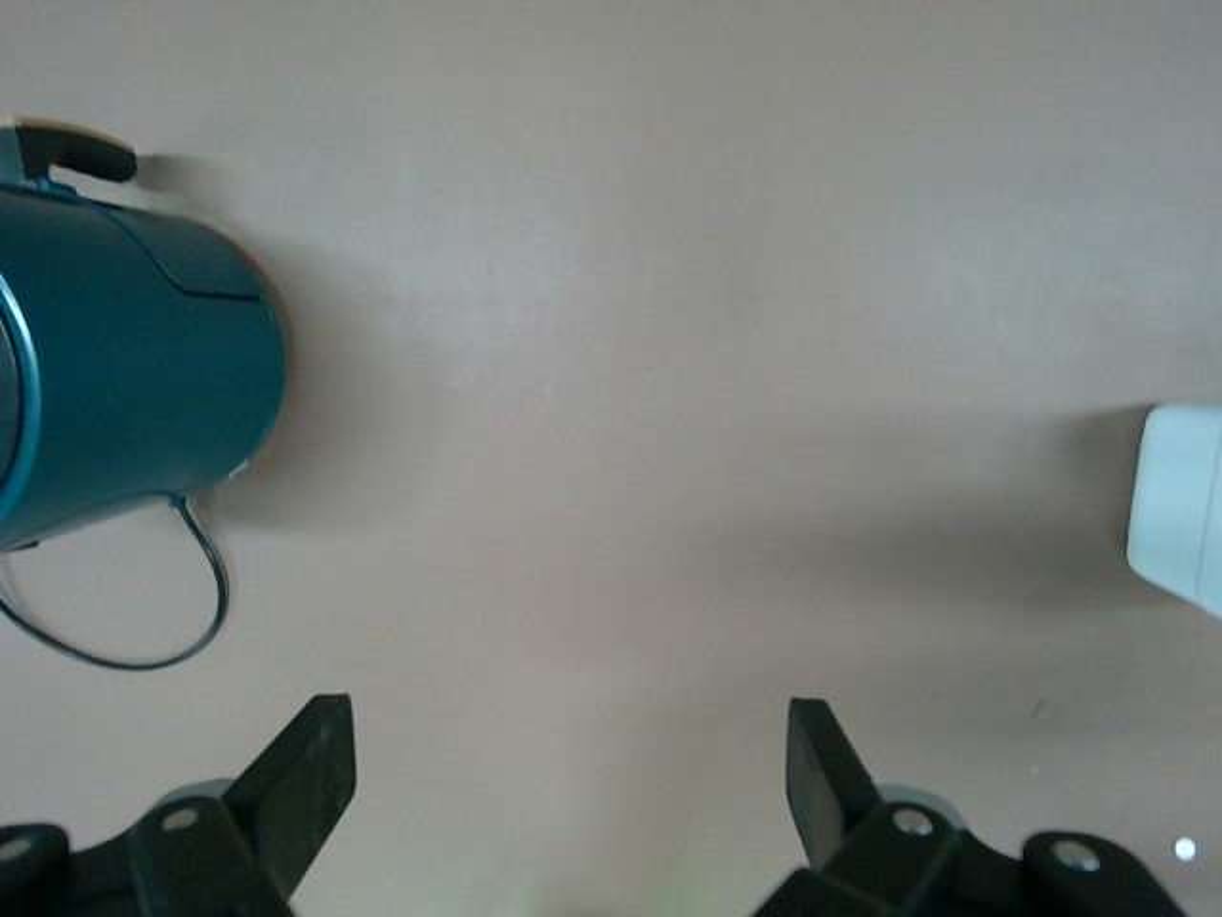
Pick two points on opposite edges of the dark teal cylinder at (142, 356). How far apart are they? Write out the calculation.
Physical span ≈ 20.1 cm
Edge pixels: (142, 213), (142, 501)
Span in the image = 501 - 213 = 288 px
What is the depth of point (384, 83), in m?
0.571
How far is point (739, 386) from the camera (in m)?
0.599
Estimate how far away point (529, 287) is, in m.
0.594
